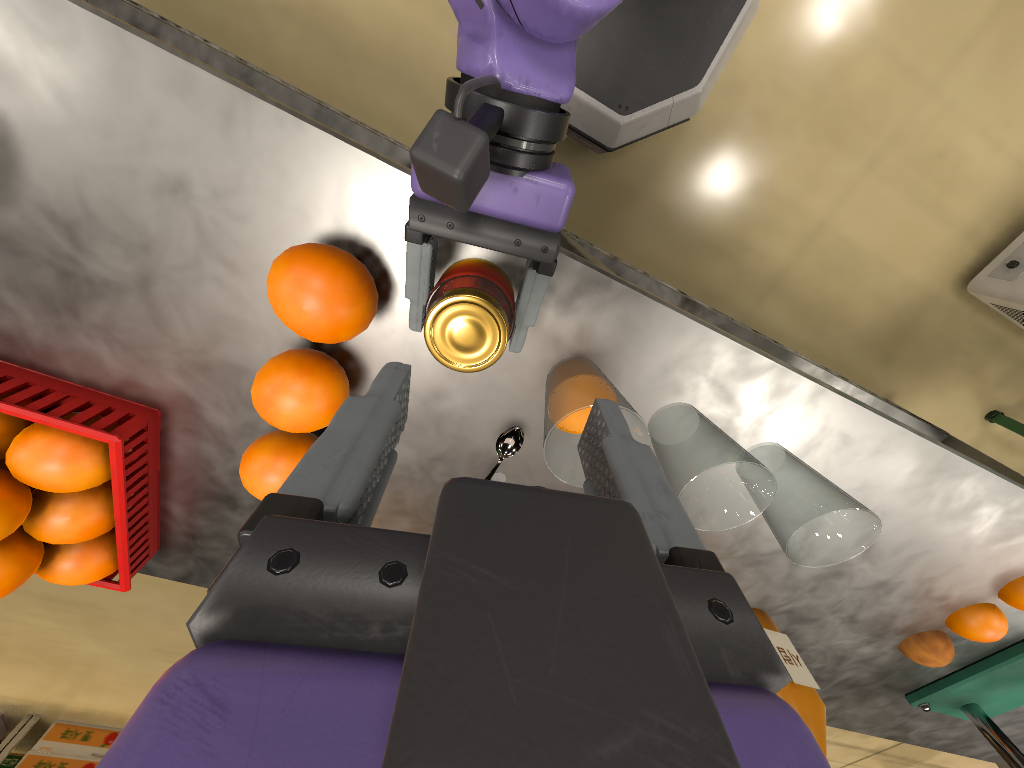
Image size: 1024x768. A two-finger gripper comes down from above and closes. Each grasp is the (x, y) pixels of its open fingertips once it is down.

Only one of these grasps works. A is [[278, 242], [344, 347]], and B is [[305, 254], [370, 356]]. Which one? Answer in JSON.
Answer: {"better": "A", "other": "slips"}

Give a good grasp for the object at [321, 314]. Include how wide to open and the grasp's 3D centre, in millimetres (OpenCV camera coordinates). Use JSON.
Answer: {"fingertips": [[284, 239], [364, 339]], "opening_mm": 90, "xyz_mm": [-146, -72, 285]}

